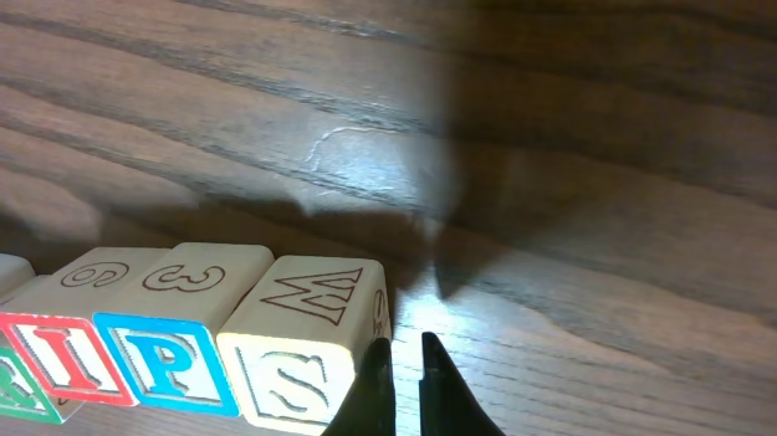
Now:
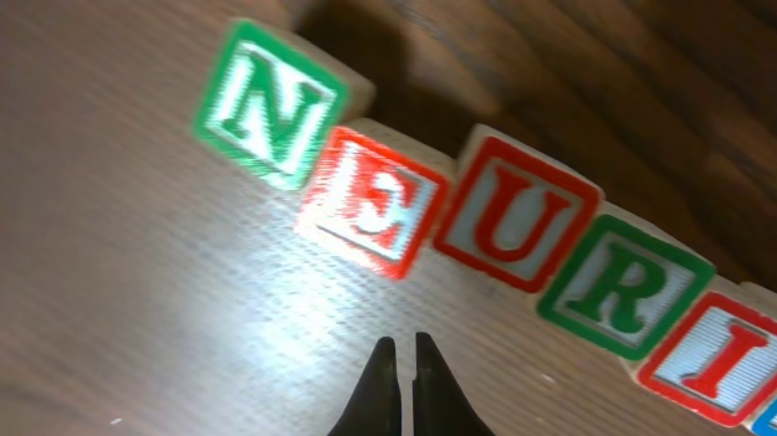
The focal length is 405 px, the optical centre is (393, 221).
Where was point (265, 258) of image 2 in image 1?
out of view
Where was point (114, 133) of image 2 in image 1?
out of view
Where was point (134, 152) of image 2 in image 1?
out of view
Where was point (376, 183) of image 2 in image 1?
out of view
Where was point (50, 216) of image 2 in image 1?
out of view
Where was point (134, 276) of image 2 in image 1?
out of view
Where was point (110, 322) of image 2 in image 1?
out of view
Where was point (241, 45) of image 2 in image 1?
out of view
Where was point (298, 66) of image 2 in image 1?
out of view
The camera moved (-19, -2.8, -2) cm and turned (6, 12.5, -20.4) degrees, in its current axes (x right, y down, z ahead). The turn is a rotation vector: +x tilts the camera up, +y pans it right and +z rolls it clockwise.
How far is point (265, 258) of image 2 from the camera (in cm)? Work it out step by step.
Match in image 1: out of view, so can't triangulate
Estimated depth ≈ 13.7 cm
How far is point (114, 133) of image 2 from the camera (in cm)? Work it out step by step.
Match in image 1: out of view, so can't triangulate
Estimated depth ≈ 13.0 cm
